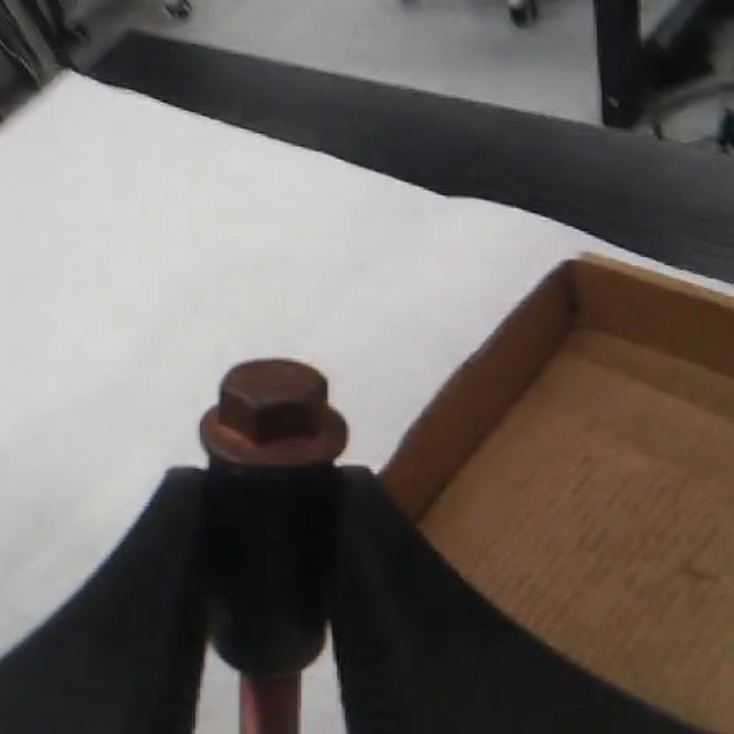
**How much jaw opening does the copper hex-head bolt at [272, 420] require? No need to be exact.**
The copper hex-head bolt at [272, 420] measures 2 cm across.

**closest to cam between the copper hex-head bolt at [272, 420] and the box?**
Between the copper hex-head bolt at [272, 420] and the box, the lens is nearest to the copper hex-head bolt.

